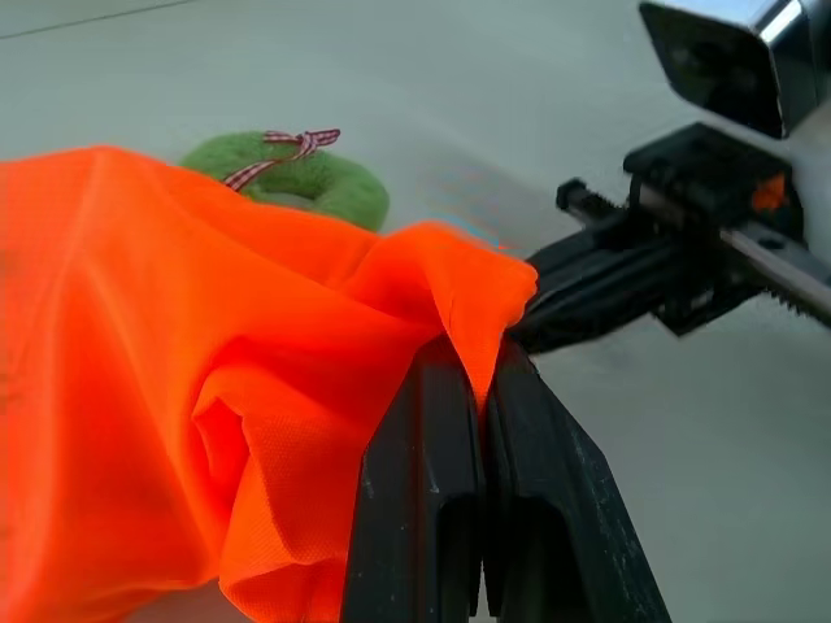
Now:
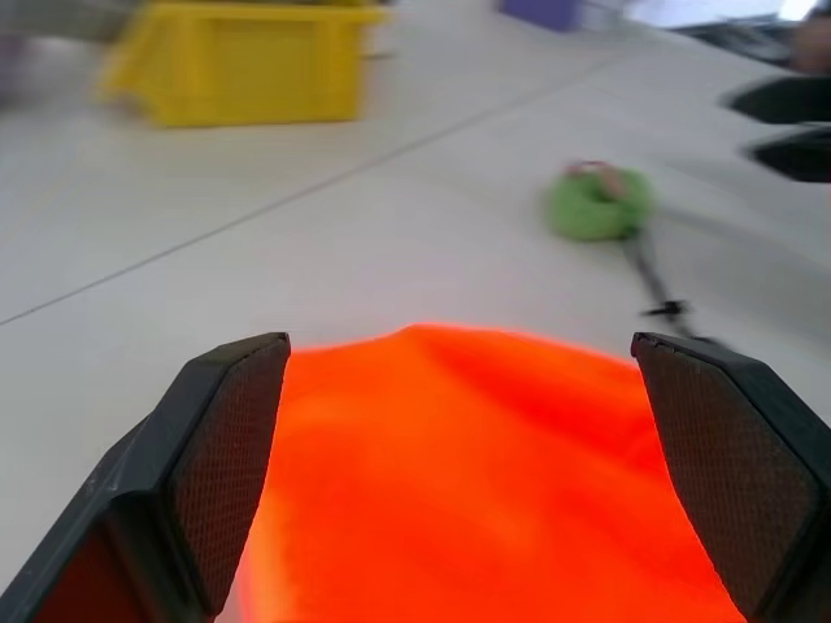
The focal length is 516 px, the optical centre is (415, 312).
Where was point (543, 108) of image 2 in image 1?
out of view
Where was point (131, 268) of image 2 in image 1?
out of view
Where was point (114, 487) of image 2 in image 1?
on the gripper
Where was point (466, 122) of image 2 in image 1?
out of view
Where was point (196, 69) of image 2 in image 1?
out of view
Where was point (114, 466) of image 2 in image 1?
on the gripper
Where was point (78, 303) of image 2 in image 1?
out of view
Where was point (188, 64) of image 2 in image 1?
out of view
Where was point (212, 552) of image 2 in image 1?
on the gripper
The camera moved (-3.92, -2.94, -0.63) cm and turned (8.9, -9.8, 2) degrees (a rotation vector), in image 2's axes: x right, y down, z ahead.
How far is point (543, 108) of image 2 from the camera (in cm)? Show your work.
Match in image 1: out of view, so can't triangulate
Depth by eye: about 43.5 cm
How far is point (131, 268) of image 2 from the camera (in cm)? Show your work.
Match in image 1: out of view, so can't triangulate
Depth by eye: about 24.1 cm
